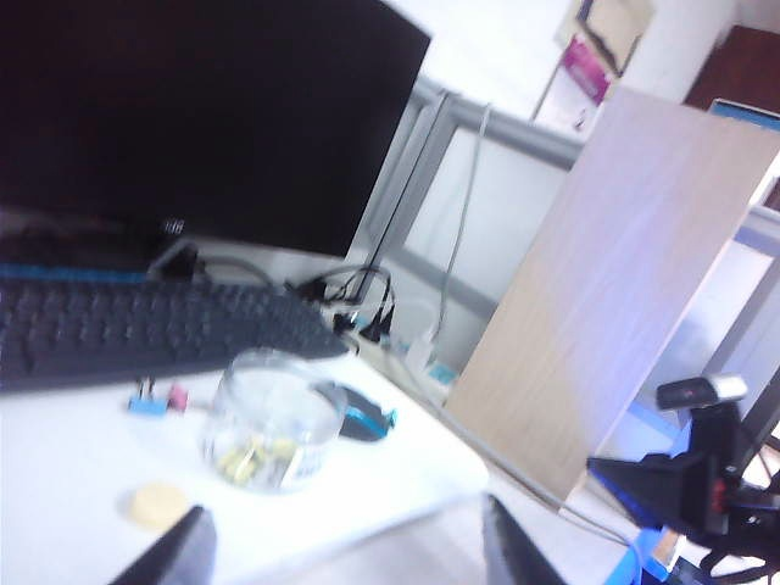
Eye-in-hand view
Q: How far should you strafe to line up with the box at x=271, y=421 (cm)?
A: 8.3cm to the left
Q: How far should you strafe to line up with the blue clip (cm)?
A: 18.7cm to the left
Q: In gripper-forward terms, how far away is the blue clip from the tips (cm)?
A: Around 26.5cm
Q: camera to the box distance pls
(Unit: cm)
A: Around 38.6cm
